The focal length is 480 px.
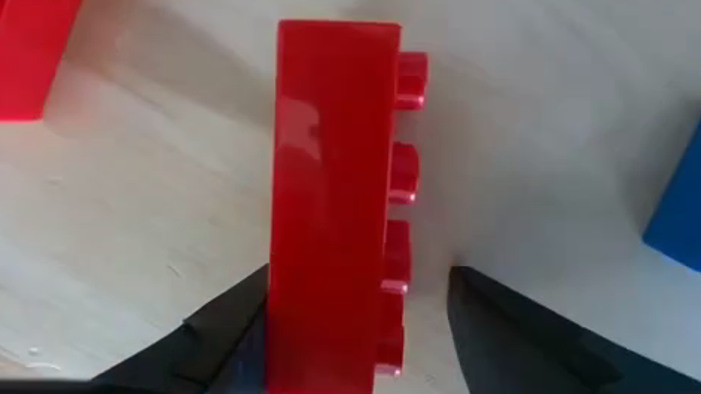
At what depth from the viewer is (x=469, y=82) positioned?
0.094 metres

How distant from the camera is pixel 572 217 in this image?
0.096 metres

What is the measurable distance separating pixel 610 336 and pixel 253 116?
8.6 cm

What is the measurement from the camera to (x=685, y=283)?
96 mm

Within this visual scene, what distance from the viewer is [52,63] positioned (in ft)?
0.335

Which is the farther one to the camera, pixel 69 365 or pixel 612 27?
pixel 69 365

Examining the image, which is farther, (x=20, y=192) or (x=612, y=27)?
(x=20, y=192)

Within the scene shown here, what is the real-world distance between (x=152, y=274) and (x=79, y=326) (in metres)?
0.025

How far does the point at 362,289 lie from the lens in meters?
0.081

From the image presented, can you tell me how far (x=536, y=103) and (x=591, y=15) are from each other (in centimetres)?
1.8

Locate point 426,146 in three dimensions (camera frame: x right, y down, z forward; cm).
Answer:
(1.5, -1.0, 9.7)

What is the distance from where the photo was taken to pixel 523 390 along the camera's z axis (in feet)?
0.253

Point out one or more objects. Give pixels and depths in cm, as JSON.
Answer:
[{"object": "red block", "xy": [332, 216], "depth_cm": 8.0}]

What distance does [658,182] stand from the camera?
0.093 m

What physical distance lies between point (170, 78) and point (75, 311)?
0.204 feet

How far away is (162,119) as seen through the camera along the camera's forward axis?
10.3 cm

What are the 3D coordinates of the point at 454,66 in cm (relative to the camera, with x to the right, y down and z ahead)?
(2.0, -2.5, 9.4)
